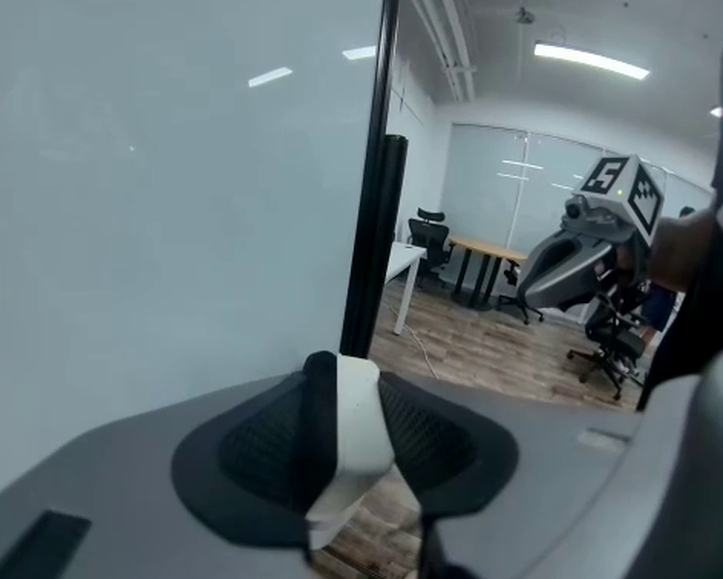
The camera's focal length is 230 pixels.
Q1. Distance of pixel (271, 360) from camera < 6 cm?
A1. no

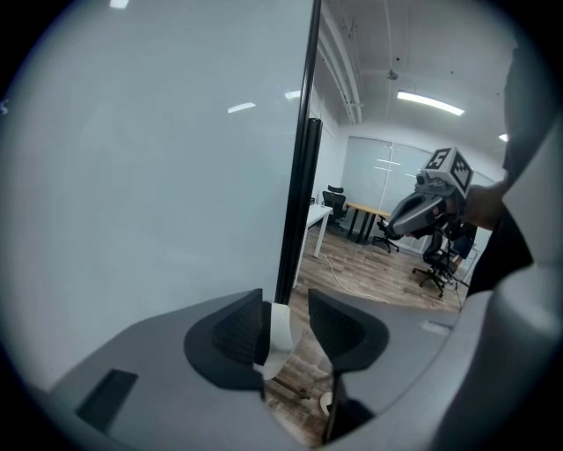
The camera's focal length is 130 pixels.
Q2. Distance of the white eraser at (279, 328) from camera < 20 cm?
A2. yes

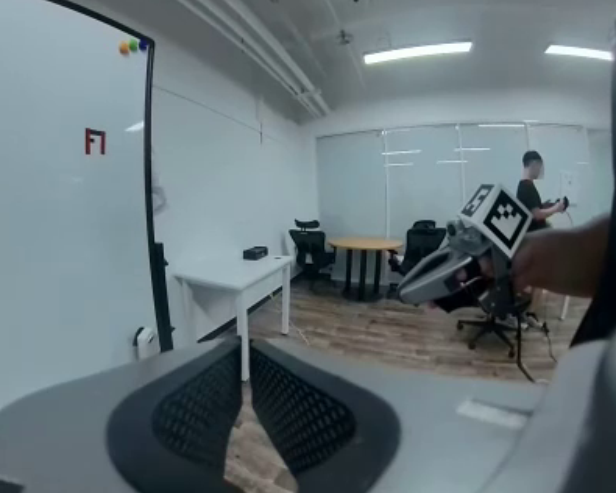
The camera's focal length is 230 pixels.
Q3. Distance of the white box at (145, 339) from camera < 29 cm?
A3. no

